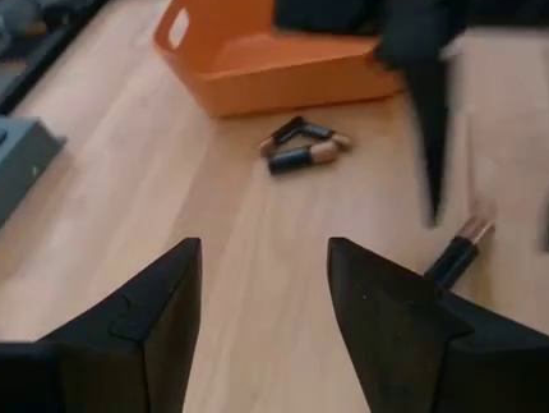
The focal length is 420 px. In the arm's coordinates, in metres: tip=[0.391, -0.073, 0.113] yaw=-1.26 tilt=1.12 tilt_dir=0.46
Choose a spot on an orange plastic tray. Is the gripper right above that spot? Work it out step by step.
Orange plastic tray: at (213, 15)
Going straight down, the gripper lands at: (329, 394)
Offset right in the picture ≈ -0.051 m
Offset up in the picture ≈ 0.323 m
Picture right, in the arm's axes = (cos(yaw), sin(yaw)) = (cos(-1.26), sin(-1.26)) = (0.306, -0.952)
Picture up, in the arm's axes = (-sin(yaw), cos(yaw)) = (0.952, 0.306)
Move = offset right * picture right + offset up * picture up = -0.051 * (0.306, -0.952) + 0.323 * (0.952, 0.306) = (0.292, 0.147) m
New position = tip + move = (0.391, -0.073) + (0.292, 0.147) = (0.683, 0.074) m
Length of the move = sqrt(0.292^2 + 0.147^2) = 0.327 m
Lined up (within 0.02 m)? 0.327 >= 0.02, so no
